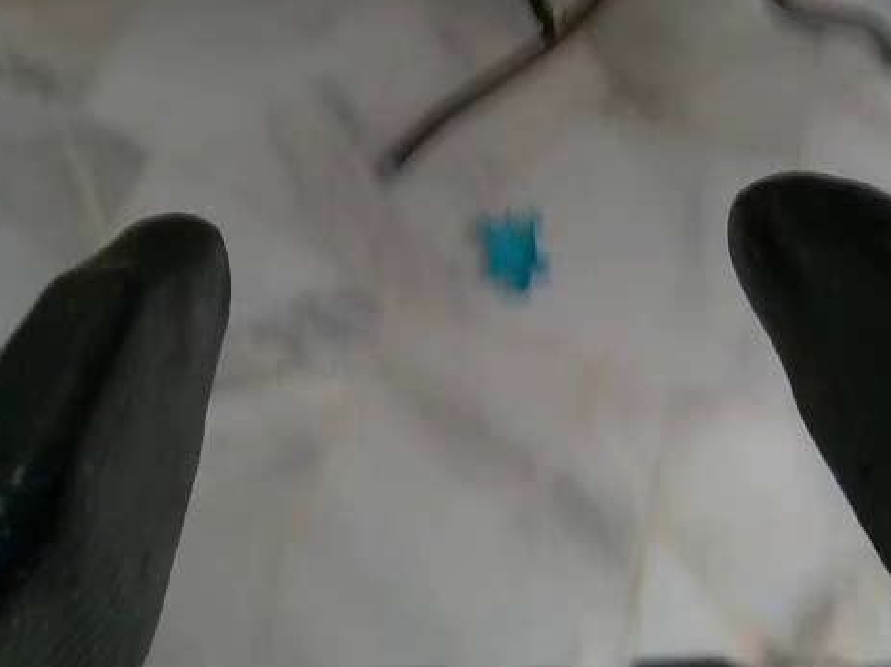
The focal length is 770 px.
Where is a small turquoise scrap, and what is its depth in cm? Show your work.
Position in the image: (515, 262)
Endpoints: (506, 212), (519, 294)
Span in pixels = sqrt((519 - 506)**2 + (294 - 212)**2) = 83 px
True span ~ 9.1 cm
Depth = focal length * true span / span in pixels = 770 * 9.1 / 83 = 84.4 cm
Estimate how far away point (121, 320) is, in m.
0.068
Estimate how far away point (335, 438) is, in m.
0.745
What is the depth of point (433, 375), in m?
0.767
